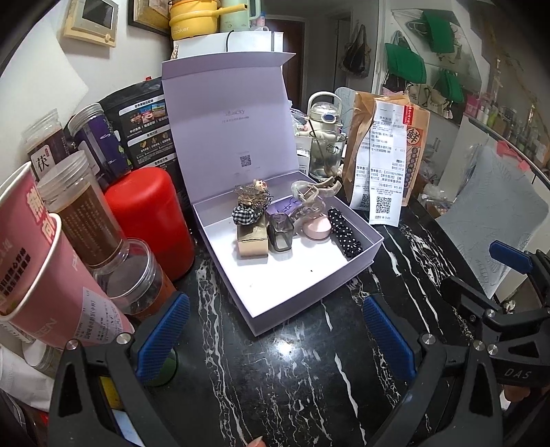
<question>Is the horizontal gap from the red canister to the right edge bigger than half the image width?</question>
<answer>yes</answer>
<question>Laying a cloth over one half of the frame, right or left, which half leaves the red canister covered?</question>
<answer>left</answer>
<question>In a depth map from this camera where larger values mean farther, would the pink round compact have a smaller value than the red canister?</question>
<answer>no</answer>
